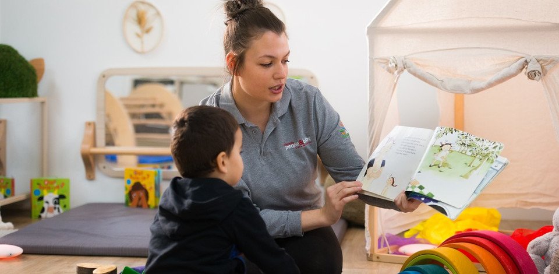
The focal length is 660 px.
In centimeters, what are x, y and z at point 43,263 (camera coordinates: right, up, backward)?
(-95, -51, -265)

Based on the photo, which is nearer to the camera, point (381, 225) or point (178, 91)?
point (381, 225)

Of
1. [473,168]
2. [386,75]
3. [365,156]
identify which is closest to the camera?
[473,168]

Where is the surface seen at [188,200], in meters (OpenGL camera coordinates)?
(-0.20, -0.14, -1.42)

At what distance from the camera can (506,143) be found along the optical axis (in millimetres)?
3168

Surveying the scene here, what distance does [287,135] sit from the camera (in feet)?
6.37

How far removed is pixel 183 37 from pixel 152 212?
98cm

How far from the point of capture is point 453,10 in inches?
98.1

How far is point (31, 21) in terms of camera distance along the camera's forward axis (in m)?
3.75

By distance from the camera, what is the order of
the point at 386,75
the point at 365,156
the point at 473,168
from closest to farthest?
1. the point at 473,168
2. the point at 386,75
3. the point at 365,156

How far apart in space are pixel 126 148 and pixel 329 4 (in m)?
1.37

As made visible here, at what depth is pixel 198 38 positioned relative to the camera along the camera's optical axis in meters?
3.64

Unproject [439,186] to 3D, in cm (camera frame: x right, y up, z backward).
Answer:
(41, -13, -167)

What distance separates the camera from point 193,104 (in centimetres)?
368

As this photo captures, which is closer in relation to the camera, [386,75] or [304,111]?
[304,111]

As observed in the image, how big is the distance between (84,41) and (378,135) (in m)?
1.96

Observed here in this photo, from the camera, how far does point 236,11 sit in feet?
6.11

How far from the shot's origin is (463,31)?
8.18 feet

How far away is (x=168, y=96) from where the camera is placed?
12.1 ft

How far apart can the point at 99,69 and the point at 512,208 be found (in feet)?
7.86

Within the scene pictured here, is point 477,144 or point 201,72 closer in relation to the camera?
point 477,144

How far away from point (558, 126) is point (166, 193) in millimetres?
1525

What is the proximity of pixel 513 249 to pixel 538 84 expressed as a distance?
4.48 ft
